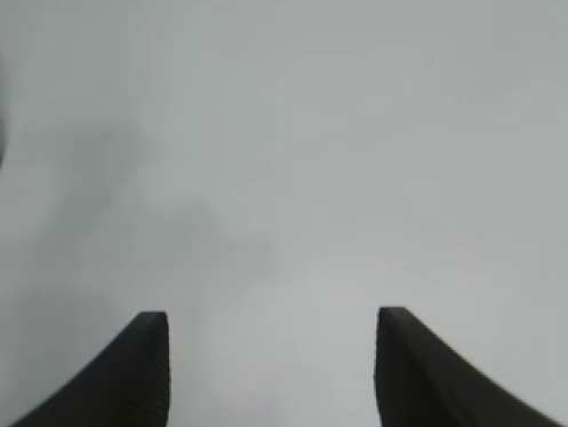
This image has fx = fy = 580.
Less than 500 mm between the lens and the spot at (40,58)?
Yes.
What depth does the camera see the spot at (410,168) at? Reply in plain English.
Along the camera's viewing axis, the spot at (410,168) is 350 mm out.
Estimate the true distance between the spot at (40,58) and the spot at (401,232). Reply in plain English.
A string stretched from the spot at (40,58) to the spot at (401,232) would measure 257 mm.
